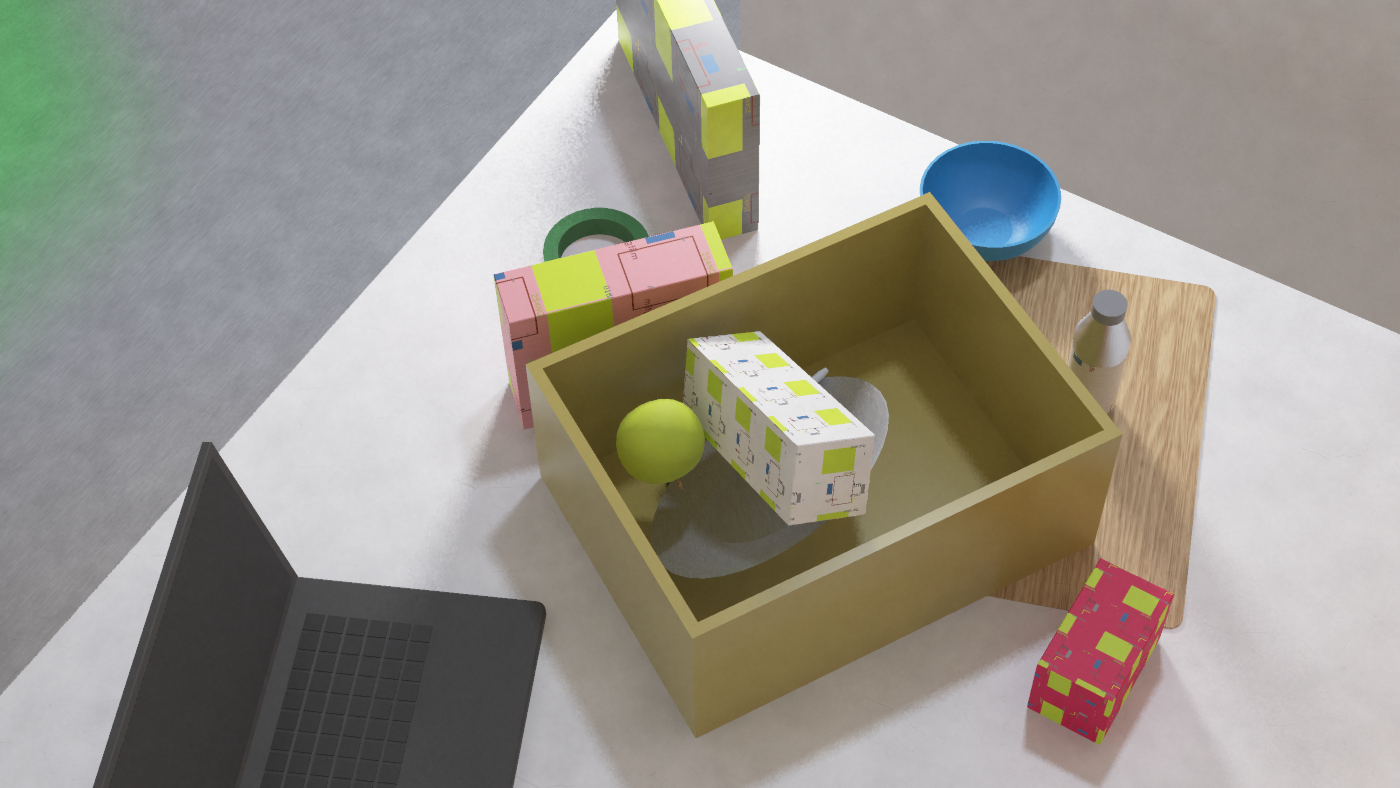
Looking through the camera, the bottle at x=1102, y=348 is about 1.87m away.
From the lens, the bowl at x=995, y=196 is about 2.11m away.
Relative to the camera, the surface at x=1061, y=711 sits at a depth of 1.76m.
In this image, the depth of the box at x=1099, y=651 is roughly 1.73m.
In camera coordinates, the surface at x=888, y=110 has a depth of 2.60m.
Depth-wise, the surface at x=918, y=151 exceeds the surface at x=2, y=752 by 0.38m.
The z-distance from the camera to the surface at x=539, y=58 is 3.55m.
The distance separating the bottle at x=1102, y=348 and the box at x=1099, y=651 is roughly 0.28m.
